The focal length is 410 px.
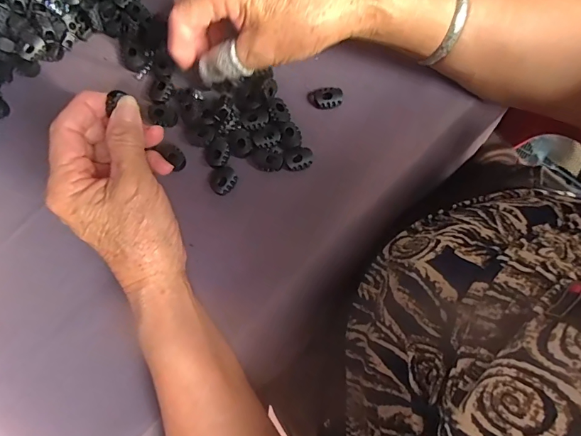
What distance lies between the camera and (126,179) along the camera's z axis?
9.67 inches

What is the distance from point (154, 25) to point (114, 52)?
0.132ft

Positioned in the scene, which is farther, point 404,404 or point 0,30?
point 0,30

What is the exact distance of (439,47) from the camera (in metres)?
0.283

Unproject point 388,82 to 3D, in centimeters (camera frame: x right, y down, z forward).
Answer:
(7.9, -10.9, 33.1)

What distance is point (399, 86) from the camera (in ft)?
1.089

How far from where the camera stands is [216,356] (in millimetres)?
268

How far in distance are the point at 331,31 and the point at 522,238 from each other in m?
0.190

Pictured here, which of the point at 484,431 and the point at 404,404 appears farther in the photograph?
the point at 404,404

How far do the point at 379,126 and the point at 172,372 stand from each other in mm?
233

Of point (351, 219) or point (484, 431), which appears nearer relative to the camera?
point (484, 431)

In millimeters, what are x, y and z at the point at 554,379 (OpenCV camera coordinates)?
(120, 74, 186)

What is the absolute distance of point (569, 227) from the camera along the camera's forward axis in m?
0.272

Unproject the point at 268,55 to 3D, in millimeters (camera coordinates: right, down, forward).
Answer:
(-15, -110, 278)

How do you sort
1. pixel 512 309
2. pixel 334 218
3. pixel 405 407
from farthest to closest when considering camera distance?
pixel 334 218 → pixel 405 407 → pixel 512 309

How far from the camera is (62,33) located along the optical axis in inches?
13.27

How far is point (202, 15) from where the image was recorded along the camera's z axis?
10.72 inches

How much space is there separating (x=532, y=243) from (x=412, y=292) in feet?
0.278

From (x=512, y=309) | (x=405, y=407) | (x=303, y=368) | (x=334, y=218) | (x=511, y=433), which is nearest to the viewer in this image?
(x=511, y=433)

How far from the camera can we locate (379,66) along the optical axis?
332 mm

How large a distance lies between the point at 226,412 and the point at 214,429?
0.039ft

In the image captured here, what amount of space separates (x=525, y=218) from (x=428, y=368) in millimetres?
130

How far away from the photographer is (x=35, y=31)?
332 mm
